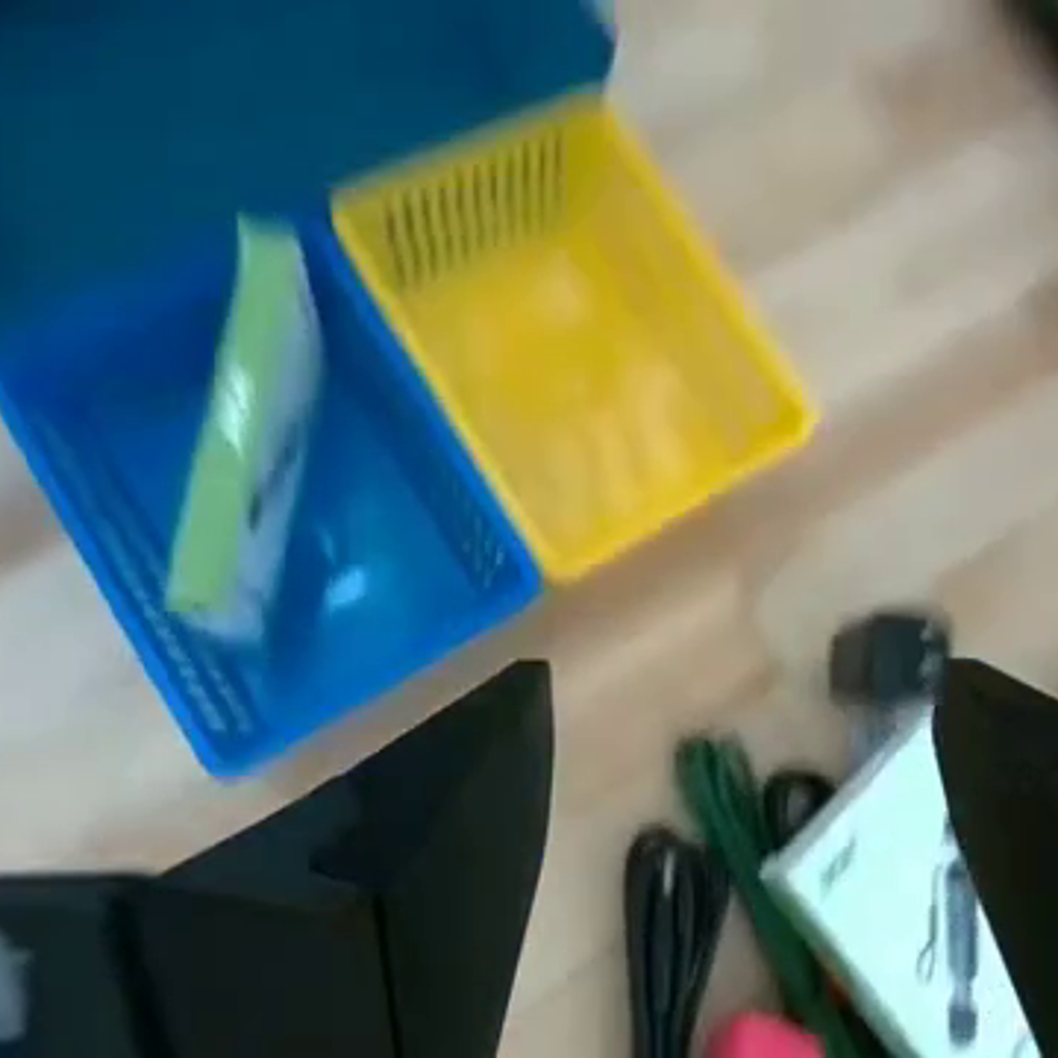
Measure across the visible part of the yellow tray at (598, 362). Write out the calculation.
Actual size ≈ 15.8 cm
Edges: (462, 138), (690, 508)
Size in pixels = √((690 - 462)² + (508 - 138)²) = 435 px
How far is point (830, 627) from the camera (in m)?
0.388
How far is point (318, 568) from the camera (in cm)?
35.1
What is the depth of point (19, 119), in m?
0.372
